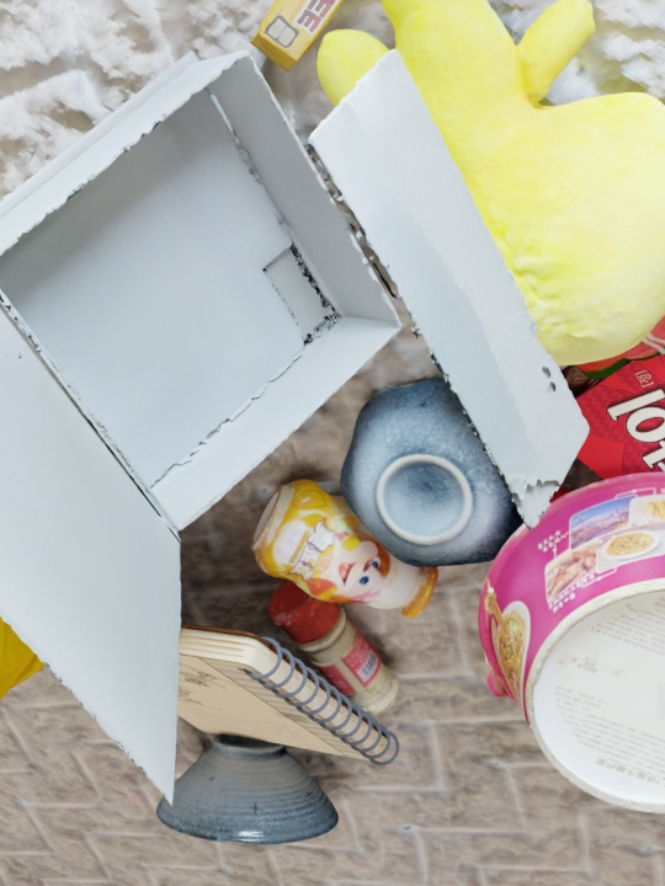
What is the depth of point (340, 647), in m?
0.73
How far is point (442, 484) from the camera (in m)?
0.58
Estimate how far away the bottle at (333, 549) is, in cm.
68.0
